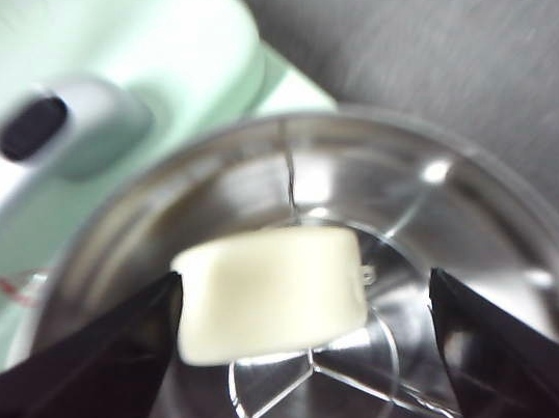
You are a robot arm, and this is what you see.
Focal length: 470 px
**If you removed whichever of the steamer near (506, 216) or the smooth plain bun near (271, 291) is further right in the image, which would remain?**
The smooth plain bun.

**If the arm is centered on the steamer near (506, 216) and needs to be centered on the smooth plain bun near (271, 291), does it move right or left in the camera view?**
Left.

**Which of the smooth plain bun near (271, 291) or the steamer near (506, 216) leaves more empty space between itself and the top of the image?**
The smooth plain bun.

